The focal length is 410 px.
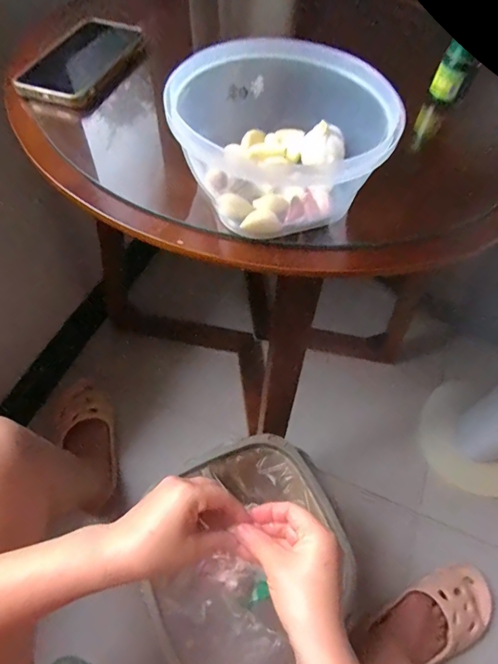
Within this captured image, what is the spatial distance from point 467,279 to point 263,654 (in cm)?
76.2

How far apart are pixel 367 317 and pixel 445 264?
0.626ft

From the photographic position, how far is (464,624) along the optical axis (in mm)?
650

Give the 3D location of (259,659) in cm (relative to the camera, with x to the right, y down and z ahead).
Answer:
(1.2, 35.9, 45.0)

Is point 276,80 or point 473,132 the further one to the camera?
point 473,132

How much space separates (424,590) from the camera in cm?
68.2

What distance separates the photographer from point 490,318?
0.877 meters

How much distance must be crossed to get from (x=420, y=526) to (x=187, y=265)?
704 mm

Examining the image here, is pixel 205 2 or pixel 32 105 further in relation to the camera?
pixel 205 2

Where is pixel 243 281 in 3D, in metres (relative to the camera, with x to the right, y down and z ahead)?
(-0.013, -0.113, 0.928)

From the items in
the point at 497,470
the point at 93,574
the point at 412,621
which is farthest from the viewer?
the point at 497,470

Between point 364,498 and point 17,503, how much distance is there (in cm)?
68.0

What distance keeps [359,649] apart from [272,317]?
60.7cm

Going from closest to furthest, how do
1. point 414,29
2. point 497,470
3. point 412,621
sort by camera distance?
point 412,621 → point 414,29 → point 497,470

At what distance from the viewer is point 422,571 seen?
0.714 m

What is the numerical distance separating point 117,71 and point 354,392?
0.785 meters

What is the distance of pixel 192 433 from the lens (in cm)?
93.2

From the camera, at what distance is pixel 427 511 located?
2.560ft

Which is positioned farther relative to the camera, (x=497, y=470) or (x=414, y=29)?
(x=497, y=470)

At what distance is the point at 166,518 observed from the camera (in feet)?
1.044

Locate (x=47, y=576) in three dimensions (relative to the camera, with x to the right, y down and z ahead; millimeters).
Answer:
(-137, 167, 281)

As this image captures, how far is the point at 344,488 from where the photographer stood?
2.805 ft

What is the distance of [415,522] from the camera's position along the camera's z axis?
2.547 feet
